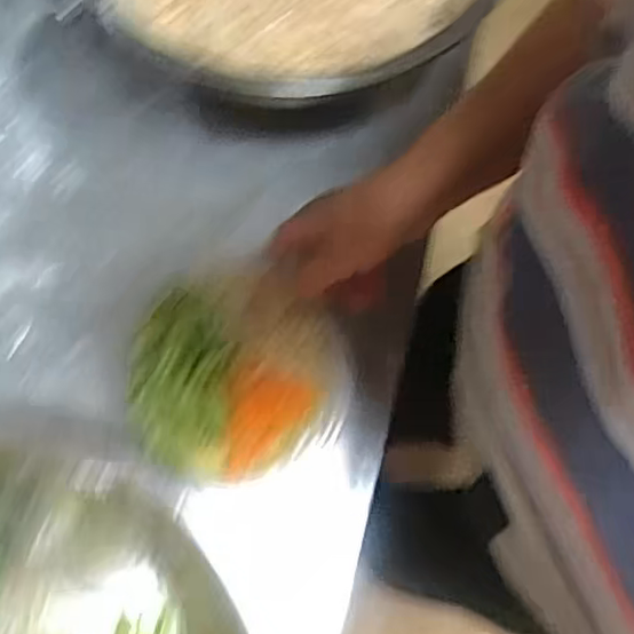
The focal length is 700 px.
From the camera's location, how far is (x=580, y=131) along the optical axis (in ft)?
0.906

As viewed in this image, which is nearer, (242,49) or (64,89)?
(64,89)

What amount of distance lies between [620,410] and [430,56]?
31.5 centimetres

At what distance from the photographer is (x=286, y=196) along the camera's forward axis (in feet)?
1.902

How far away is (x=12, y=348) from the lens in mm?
499

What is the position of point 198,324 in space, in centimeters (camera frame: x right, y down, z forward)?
(-8.3, 0.4, 48.2)

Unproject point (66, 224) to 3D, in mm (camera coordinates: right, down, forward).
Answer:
(-191, -70, 511)

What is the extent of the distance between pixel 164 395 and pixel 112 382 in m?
0.079

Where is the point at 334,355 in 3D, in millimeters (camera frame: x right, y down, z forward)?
(11, 26, 523)

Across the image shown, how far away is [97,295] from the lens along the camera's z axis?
0.526 meters

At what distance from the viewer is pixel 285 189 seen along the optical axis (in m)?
0.578

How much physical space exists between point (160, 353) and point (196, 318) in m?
0.034

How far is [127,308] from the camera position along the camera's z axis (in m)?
0.532

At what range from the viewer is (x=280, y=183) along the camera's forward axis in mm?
576

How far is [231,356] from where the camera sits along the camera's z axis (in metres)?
0.486

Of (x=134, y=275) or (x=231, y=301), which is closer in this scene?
(x=231, y=301)

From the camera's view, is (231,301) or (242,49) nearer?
(231,301)

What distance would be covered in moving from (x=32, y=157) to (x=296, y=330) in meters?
0.235

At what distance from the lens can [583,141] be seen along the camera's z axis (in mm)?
276

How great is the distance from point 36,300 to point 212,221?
0.151 m

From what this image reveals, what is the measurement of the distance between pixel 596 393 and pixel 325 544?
30.8cm
